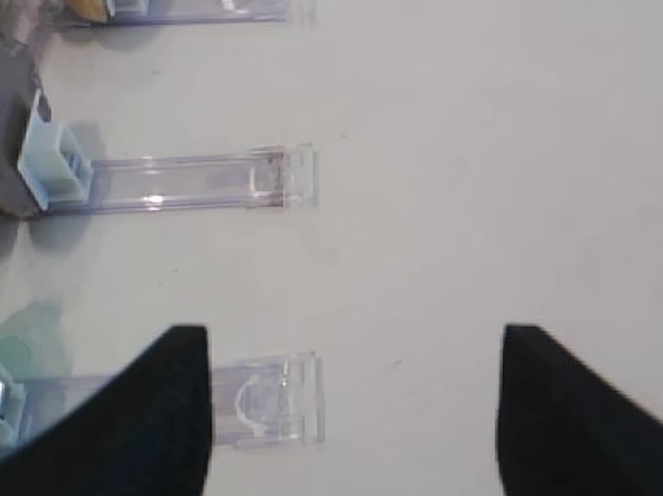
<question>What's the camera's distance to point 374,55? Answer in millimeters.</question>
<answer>461 millimeters</answer>
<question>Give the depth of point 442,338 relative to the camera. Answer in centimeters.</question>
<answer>35.1 centimeters</answer>
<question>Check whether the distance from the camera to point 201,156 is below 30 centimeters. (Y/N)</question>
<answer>N</answer>
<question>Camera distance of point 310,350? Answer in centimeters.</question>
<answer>35.0 centimeters</answer>
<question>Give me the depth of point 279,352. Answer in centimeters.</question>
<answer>35.0 centimeters</answer>
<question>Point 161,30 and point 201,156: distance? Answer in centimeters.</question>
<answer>11.3 centimeters</answer>
